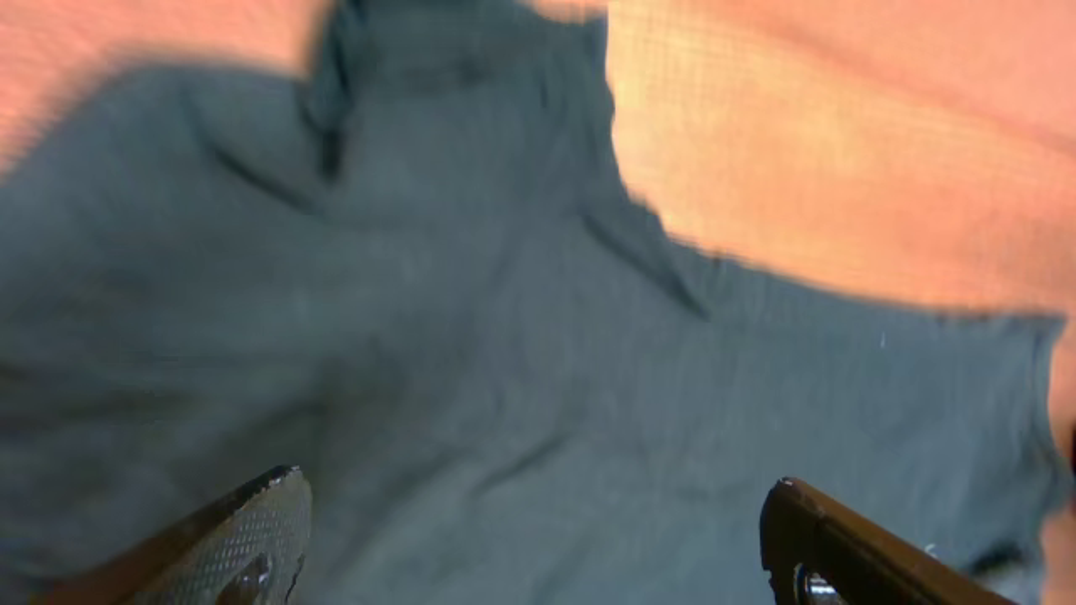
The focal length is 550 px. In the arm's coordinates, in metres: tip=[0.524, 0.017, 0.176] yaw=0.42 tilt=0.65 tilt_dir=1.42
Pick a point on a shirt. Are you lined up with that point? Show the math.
Shirt: at (503, 336)
Going straight down, the gripper lands at: (394, 400)
Offset right in the image ≈ 0.055 m
Offset up in the image ≈ 0.031 m
Image right, in the arm's axes = (cos(yaw), sin(yaw)) = (cos(0.42), sin(0.42)) = (0.913, 0.408)
Image up, in the arm's axes = (-sin(yaw), cos(yaw)) = (-0.408, 0.913)
Move = offset right · image right + offset up · image up = 0.055 · (0.913, 0.408) + 0.031 · (-0.408, 0.913) = (0.038, 0.051) m
Target = tip + move = (0.524, 0.017) + (0.038, 0.051) = (0.562, 0.068) m
Distance to move = √(0.038² + 0.051²) = 0.064 m
Lined up (within 0.02 m)? 0.064 ≥ 0.02, so no
